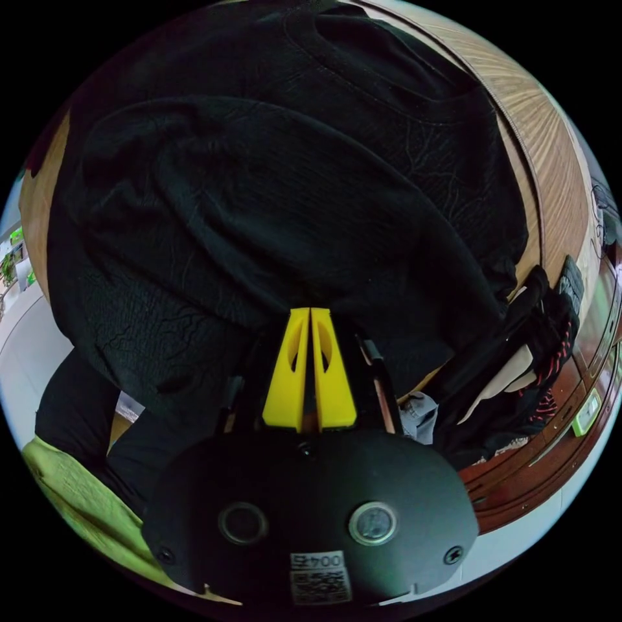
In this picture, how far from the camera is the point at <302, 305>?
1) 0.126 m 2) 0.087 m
1)
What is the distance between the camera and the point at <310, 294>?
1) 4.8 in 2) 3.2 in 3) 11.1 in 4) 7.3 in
1)
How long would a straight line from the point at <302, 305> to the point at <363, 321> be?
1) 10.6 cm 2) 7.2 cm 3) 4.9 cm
3)
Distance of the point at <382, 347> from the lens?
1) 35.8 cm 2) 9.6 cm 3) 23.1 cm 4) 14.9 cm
4)
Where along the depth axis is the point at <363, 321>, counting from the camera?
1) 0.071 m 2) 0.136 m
2)
